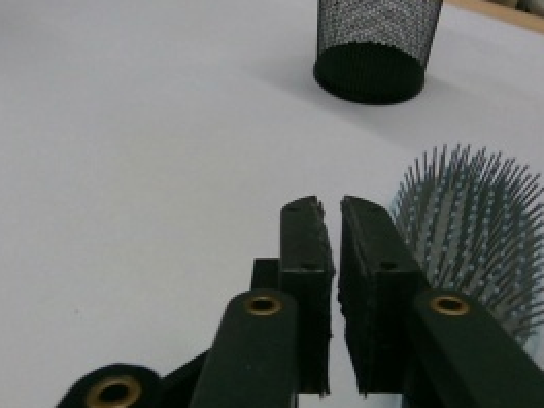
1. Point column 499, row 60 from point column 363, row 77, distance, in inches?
About 5.5 inches.
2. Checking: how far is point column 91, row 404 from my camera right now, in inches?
It's roughly 2.2 inches from the lens.
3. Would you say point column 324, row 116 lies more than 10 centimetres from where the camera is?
Yes.
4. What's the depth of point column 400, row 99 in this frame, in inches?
12.1 inches, roughly.
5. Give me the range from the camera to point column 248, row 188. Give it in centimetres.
Depth: 24.9 centimetres.
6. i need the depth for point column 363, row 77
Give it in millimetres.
About 297 millimetres from the camera.
